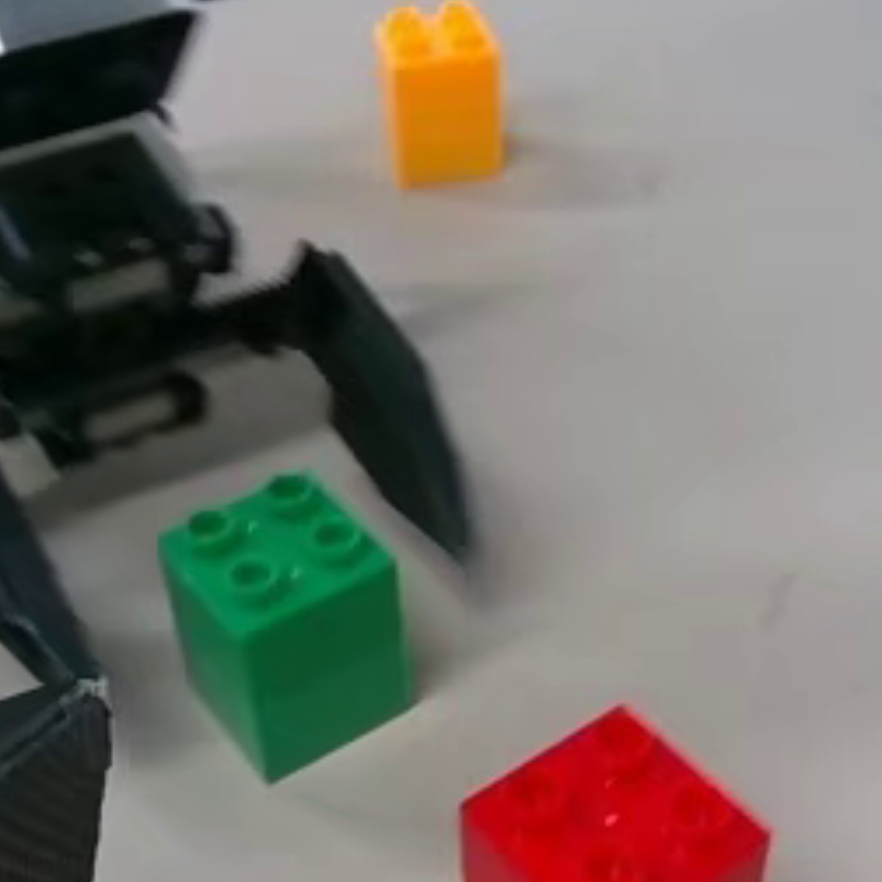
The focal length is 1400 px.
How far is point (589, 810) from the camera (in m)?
0.185
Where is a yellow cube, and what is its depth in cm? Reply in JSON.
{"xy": [435, 57], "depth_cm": 37.4}
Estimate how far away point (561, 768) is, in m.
0.191
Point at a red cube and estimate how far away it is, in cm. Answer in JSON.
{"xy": [614, 869], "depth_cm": 17.8}
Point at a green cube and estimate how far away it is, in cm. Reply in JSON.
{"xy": [281, 589], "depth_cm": 22.2}
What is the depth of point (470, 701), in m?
0.251
